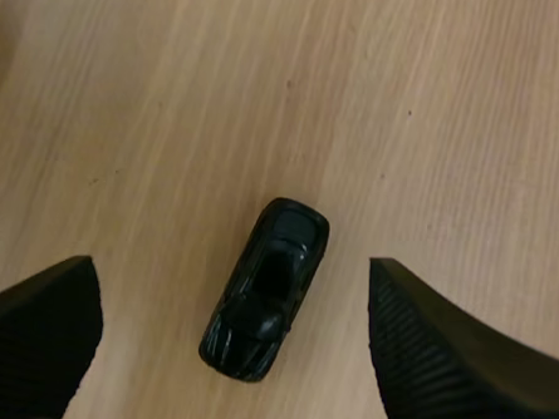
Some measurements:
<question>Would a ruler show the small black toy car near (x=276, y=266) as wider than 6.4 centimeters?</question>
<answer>no</answer>
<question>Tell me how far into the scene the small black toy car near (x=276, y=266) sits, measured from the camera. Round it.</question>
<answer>Estimated at 17 centimeters.</answer>
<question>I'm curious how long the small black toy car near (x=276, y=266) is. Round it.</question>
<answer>About 7 centimeters, I think.</answer>
